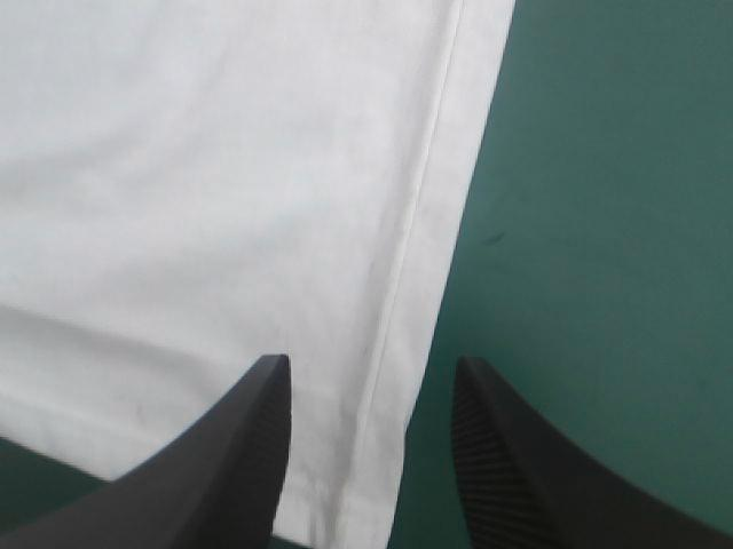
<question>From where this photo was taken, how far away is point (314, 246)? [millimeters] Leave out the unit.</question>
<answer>214</answer>
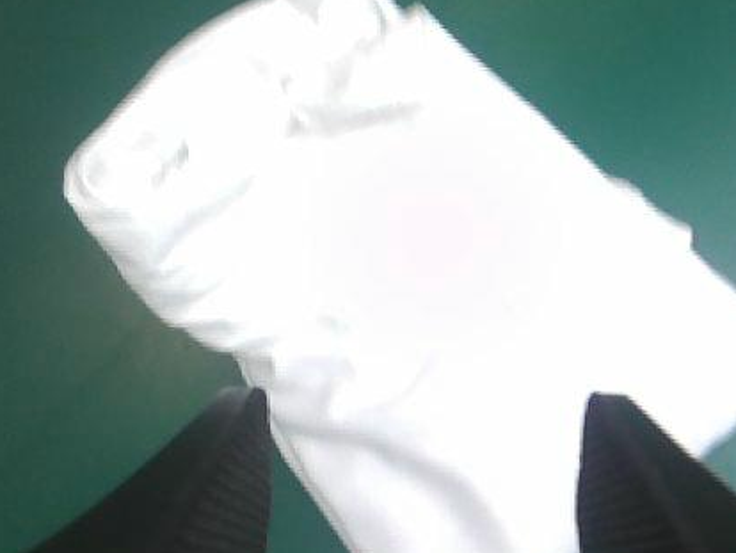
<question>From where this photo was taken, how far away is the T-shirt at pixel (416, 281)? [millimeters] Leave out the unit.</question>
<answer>357</answer>
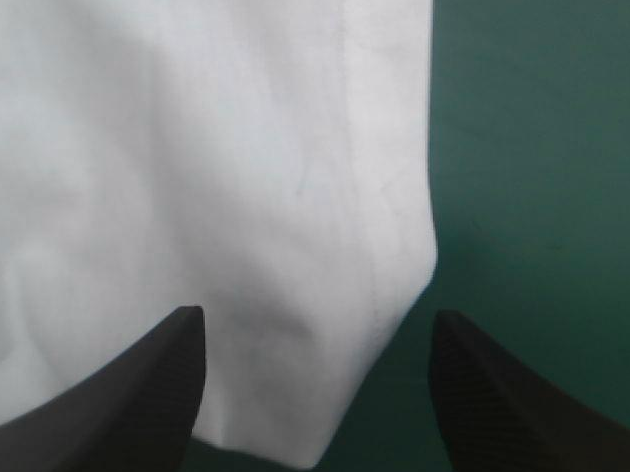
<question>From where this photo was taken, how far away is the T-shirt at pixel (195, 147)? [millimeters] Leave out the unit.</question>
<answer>138</answer>
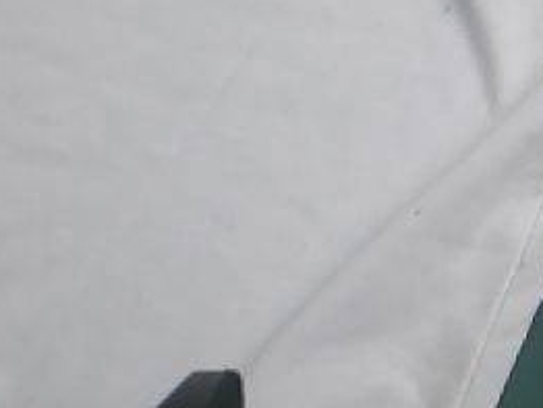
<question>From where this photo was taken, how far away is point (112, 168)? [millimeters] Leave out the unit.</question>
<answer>430</answer>
